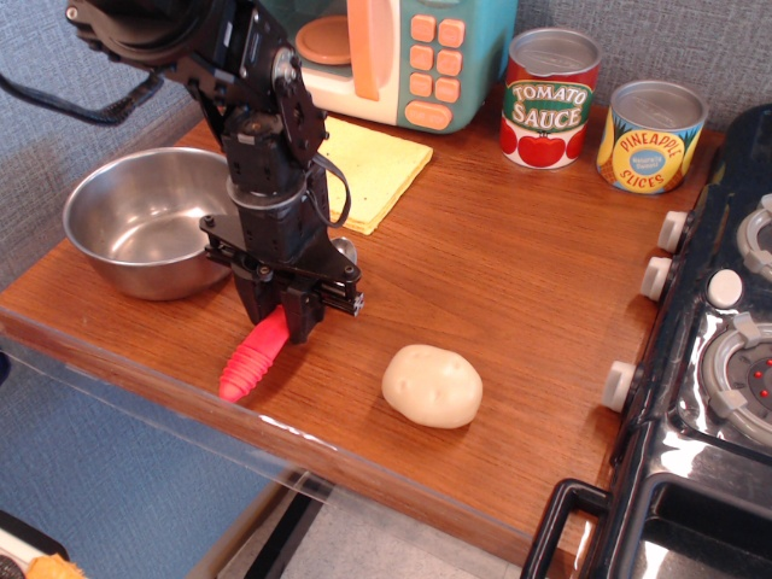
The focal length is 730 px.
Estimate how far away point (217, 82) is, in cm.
29.2
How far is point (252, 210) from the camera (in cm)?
35.8
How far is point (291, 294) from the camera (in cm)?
40.0
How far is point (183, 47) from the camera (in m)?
0.243
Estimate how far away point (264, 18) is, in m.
0.293
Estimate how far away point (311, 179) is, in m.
0.381
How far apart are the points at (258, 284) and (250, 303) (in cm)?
1.5
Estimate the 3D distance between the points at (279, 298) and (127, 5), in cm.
24.4
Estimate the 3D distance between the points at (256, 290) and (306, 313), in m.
0.036
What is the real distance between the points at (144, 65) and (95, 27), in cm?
4.0
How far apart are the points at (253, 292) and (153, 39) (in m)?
0.199
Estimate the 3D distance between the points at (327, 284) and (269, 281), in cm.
3.7
